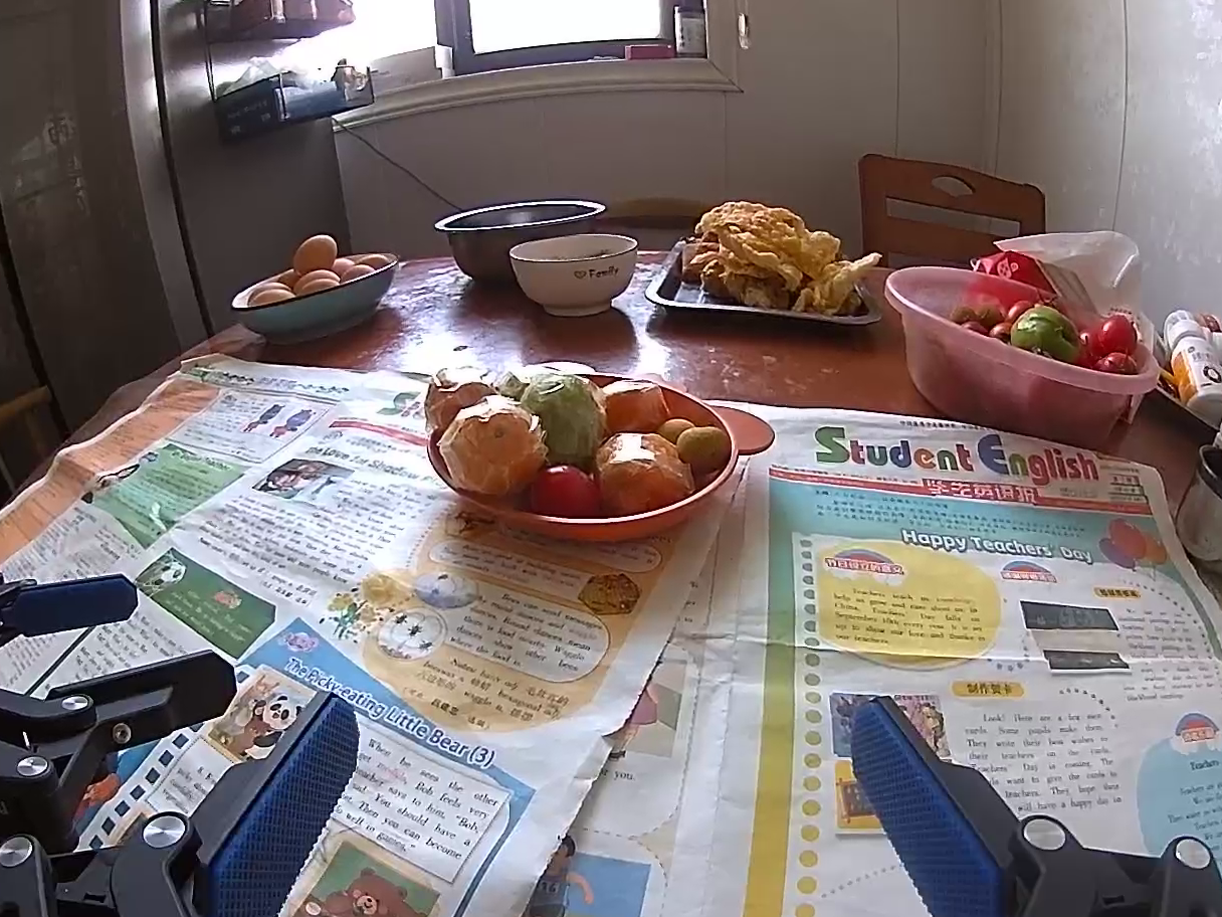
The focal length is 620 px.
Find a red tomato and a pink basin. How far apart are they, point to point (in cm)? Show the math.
Red tomato: at (566, 489), depth ~ 25.8 cm
Pink basin: at (1001, 371), depth ~ 29.0 cm
Gap in the image plane ~ 25.3 cm
Depth gap = 29.0 - 25.8 = 3.2 cm
Straight-line distance = sqrt(gap in the image plane**2 + depth gap**2) = sqrt(25.3**2 + 3.2**2) = 25.5 cm
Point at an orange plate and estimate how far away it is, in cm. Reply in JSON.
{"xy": [610, 524], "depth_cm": 24.1}
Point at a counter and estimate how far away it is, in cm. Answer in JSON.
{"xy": [811, 352], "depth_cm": 44.1}
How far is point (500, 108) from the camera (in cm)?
109.8
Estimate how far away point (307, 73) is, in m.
0.76
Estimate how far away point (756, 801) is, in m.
0.17
